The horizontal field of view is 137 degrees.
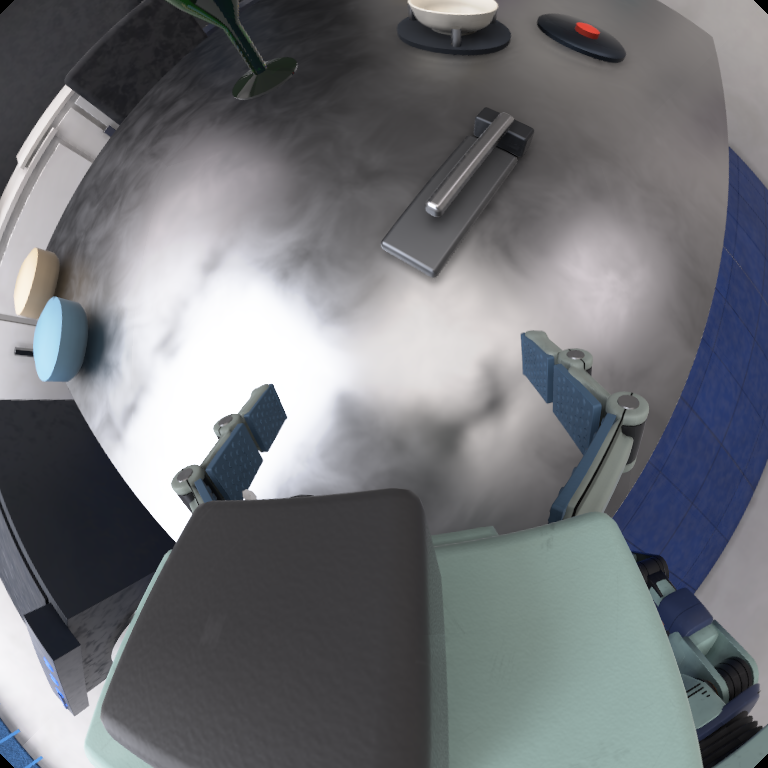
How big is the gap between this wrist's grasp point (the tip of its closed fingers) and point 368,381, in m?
0.064

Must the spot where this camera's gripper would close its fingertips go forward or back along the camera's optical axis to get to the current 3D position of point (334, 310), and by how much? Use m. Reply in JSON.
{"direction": "forward", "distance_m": 0.067}

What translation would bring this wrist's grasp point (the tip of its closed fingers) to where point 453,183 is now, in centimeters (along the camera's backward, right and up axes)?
(-2.1, 4.2, 13.8)

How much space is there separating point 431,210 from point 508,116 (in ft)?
0.405

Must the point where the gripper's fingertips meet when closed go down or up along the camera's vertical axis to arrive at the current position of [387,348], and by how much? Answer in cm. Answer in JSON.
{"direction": "up", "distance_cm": 2.2}

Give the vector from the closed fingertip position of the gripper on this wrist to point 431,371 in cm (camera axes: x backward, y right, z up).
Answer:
(-5.5, 2.7, 0.6)

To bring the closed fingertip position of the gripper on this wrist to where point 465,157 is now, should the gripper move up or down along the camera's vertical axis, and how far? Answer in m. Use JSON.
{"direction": "up", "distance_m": 0.164}

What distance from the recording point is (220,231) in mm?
261

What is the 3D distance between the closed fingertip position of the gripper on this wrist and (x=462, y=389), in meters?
0.071

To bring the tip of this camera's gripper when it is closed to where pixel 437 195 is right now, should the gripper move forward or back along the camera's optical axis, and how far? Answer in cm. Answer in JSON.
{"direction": "forward", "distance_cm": 2.2}

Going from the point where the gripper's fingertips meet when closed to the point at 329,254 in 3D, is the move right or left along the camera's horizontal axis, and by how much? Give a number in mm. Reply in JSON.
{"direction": "left", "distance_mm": 50}

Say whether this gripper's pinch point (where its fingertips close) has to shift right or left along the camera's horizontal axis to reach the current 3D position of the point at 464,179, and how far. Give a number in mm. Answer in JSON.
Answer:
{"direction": "right", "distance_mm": 51}

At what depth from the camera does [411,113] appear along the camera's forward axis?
0.235 meters

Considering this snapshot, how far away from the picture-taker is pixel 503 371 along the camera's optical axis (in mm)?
219

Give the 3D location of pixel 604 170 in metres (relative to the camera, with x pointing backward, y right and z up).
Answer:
(-0.205, 0.208, 0.201)

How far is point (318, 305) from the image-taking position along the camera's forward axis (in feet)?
0.792

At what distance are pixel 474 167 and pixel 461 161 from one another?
1.1 centimetres

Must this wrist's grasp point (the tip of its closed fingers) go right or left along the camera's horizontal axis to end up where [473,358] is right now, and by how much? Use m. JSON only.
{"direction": "right", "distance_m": 0.057}

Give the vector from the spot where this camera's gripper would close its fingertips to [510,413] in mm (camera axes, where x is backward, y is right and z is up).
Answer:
(-45, 84, -24)
